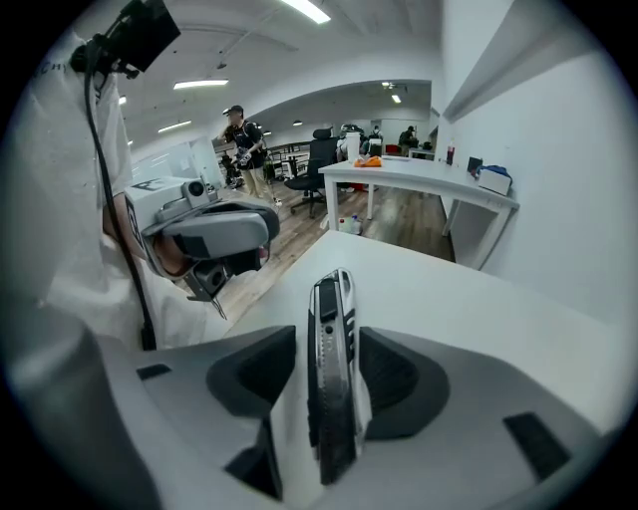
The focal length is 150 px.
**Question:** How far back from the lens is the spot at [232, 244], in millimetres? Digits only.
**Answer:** 91

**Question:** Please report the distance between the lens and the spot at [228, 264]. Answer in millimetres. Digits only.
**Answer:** 152

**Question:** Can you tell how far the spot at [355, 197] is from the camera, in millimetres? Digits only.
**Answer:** 2517

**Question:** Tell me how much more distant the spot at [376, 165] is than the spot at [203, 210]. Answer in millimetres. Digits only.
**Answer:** 607

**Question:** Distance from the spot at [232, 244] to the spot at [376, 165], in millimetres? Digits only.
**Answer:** 862

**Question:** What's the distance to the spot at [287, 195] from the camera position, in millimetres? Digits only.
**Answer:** 2920

